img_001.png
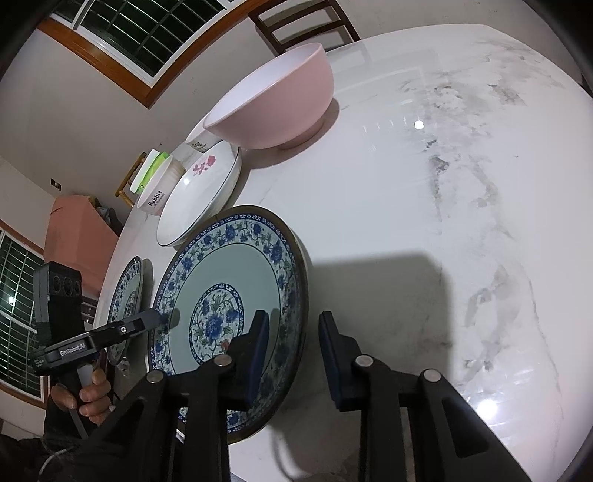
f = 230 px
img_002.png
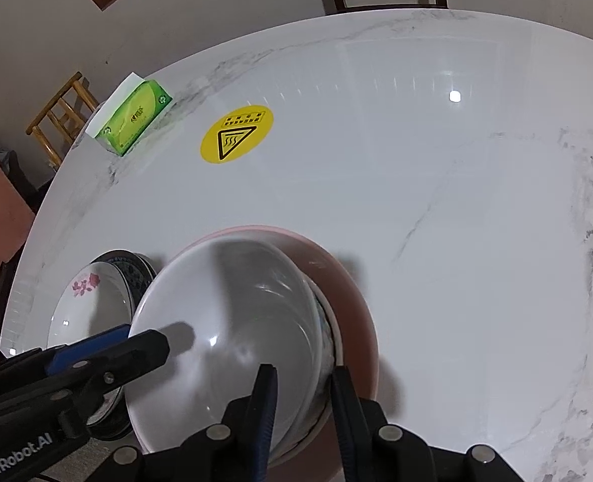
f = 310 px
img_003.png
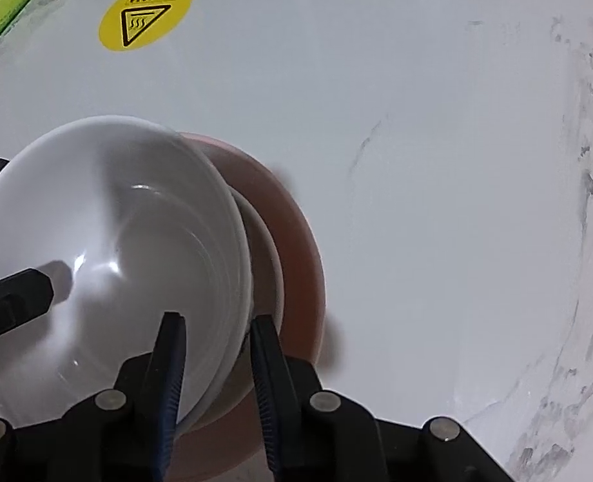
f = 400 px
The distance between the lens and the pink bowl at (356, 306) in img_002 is 5.0 in.
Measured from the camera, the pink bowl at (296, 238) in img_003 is 5.6 in away.
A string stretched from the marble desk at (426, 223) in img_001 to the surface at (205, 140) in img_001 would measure 12.4 in.
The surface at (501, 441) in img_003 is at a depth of 7.2 in.
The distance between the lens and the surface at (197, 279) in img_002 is 6.3 in.
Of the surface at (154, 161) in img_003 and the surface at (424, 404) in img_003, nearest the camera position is the surface at (154, 161) in img_003.
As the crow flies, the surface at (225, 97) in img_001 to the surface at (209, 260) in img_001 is 8.0 in.
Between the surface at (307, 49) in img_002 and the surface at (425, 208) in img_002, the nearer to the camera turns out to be the surface at (425, 208) in img_002.
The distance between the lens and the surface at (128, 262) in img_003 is 6.2 in.
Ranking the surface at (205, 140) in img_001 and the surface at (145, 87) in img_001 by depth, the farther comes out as the surface at (145, 87) in img_001.
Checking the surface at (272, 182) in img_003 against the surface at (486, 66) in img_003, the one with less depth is the surface at (272, 182) in img_003.
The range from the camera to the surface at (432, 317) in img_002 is 7.5 in.
